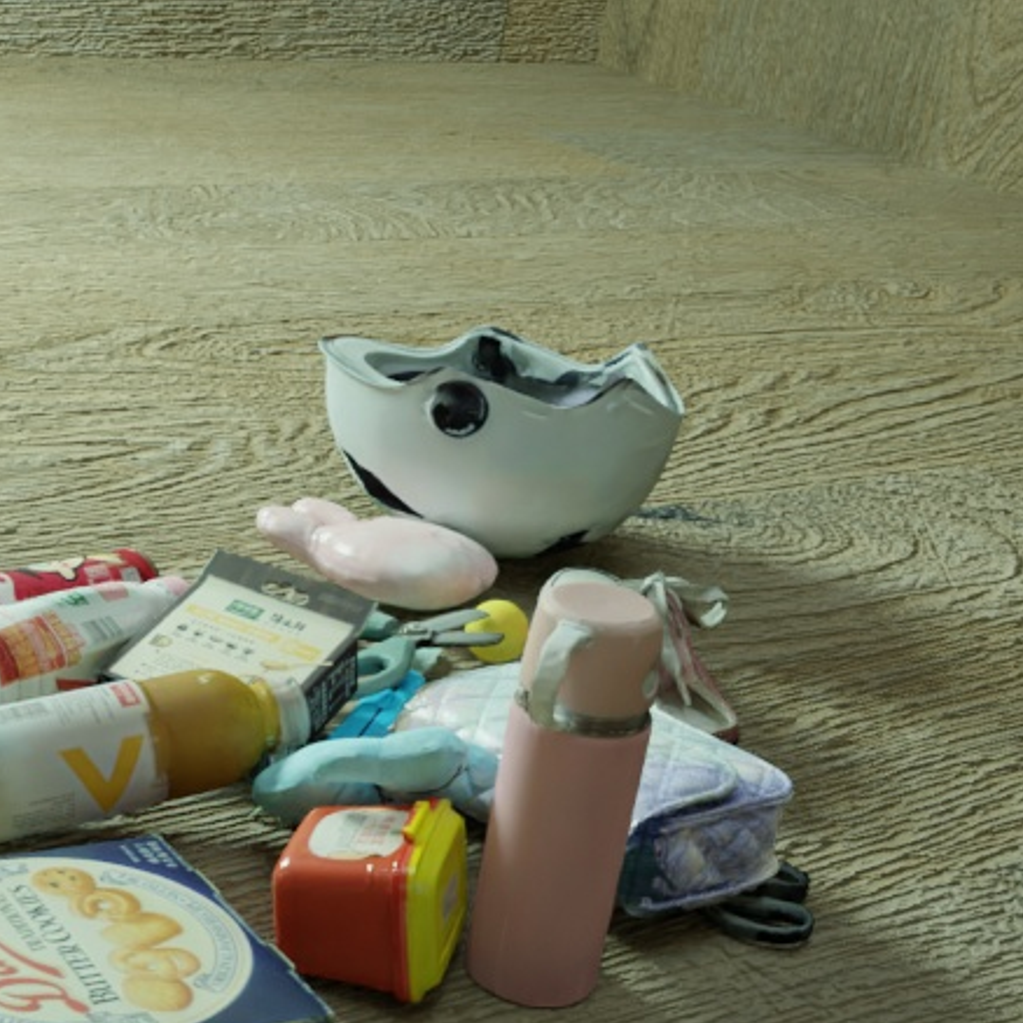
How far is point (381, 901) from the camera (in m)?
0.97
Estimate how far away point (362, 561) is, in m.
1.41
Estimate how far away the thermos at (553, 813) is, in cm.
98.7
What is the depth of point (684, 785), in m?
1.10
